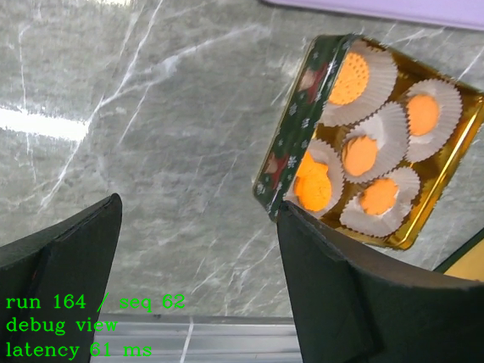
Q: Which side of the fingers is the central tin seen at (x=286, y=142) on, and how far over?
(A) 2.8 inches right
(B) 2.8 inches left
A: (A) 2.8 inches right
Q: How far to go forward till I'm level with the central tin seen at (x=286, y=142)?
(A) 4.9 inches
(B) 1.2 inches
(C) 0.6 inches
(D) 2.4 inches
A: (A) 4.9 inches
